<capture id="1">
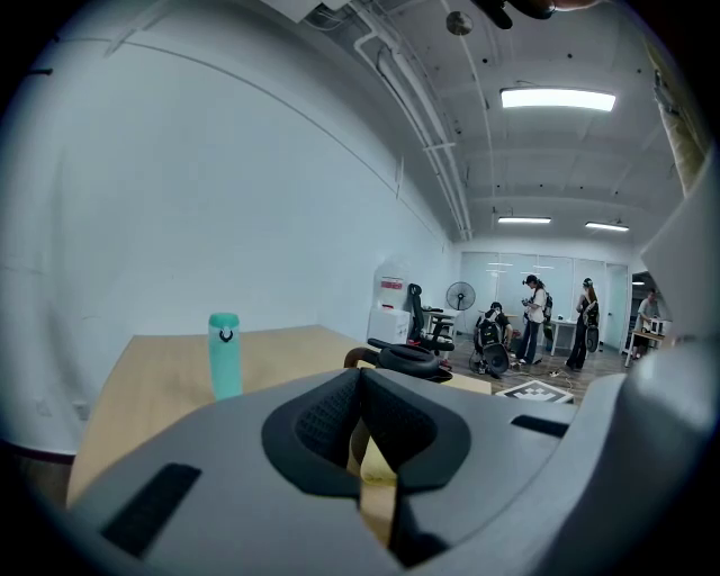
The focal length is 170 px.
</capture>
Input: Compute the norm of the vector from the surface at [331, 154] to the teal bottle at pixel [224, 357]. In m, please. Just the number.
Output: 1.44
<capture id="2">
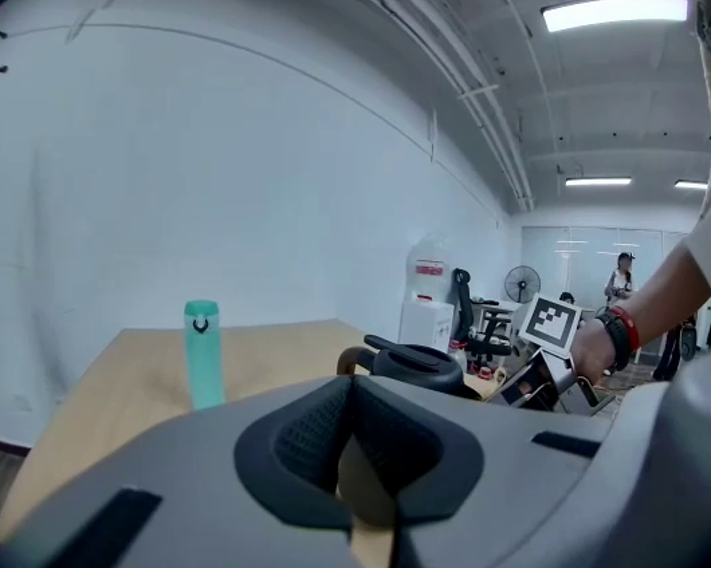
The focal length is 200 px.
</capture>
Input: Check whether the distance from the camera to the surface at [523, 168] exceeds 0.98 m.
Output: Yes.
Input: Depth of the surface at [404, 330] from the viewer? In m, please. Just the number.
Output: 1.60
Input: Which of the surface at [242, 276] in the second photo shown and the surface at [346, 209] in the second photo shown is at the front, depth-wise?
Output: surface at [242, 276] in the second photo shown
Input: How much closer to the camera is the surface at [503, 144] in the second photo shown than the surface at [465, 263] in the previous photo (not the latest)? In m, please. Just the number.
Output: 2.86
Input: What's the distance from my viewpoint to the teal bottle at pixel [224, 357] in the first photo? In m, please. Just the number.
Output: 0.28
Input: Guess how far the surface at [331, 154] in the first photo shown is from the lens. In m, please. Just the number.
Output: 1.13
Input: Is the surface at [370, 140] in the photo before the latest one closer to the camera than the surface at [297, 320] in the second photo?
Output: No.
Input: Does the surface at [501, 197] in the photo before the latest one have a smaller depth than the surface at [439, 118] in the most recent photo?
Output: No.
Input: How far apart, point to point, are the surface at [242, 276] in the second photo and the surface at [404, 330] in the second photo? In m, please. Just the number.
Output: 1.25
